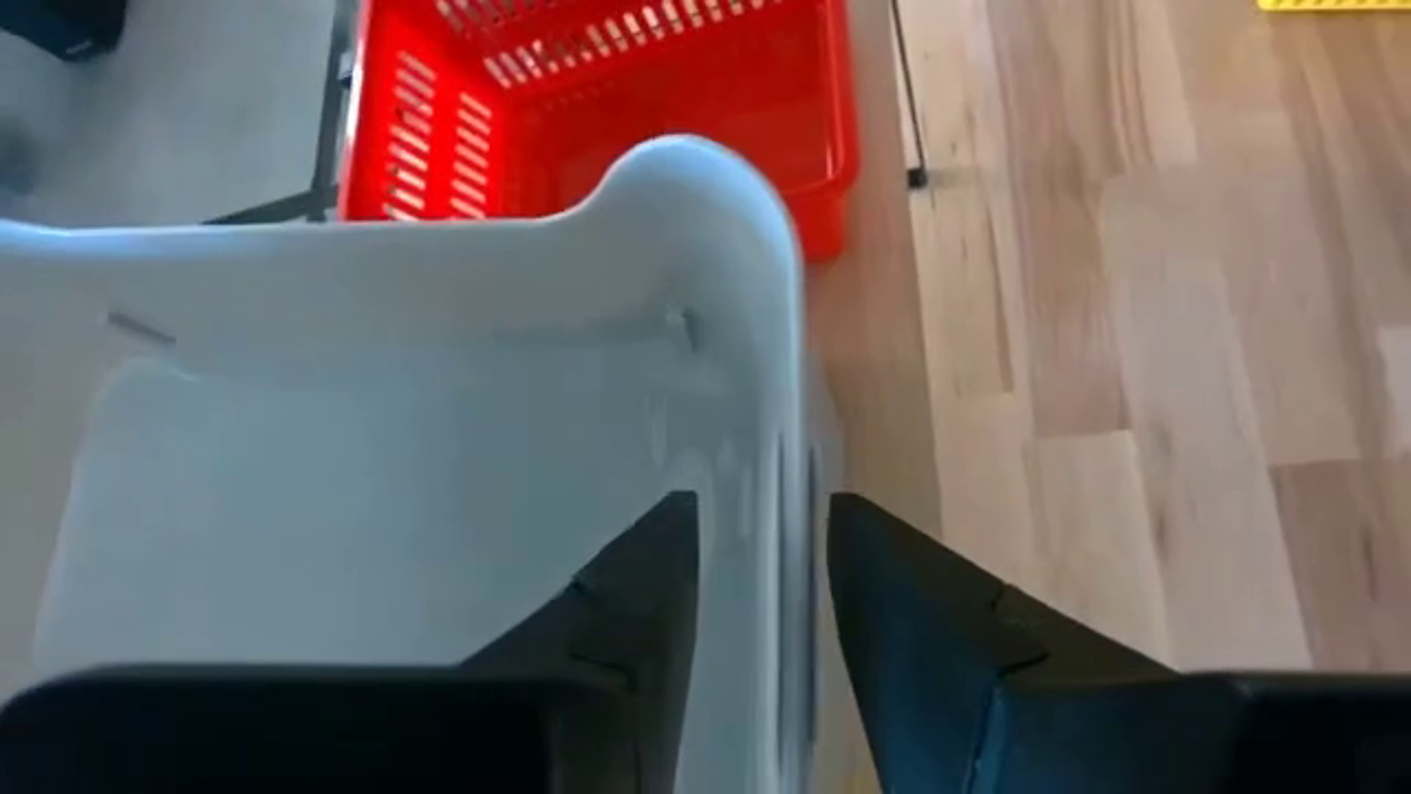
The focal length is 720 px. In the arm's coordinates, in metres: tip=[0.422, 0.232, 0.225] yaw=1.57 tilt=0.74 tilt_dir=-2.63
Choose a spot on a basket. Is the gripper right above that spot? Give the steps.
Basket: pixel (422, 444)
Spot straight below the gripper: (776, 527)
Gap right in the picture ~ -0.097 m
Gap up in the picture ~ 0.026 m
Picture right, in the arm's axes = (cos(yaw), sin(yaw)) = (cos(1.57), sin(1.57)) = (0.001, 1.000)
Picture up, in the arm's axes = (-sin(yaw), cos(yaw)) = (-1.000, 0.001)
Move = gap right * picture right + gap up * picture up = -0.097 * (0.001, 1.000) + 0.026 * (-1.000, 0.001) = (-0.026, -0.097) m
Target = tip + move = (0.422, 0.232) + (-0.026, -0.097) = (0.396, 0.135) m
Distance to move = sqrt((-0.026)**2 + (-0.097)**2) = 0.100 m
Lined up (within 0.02 m)? 0.100 >= 0.02, so no
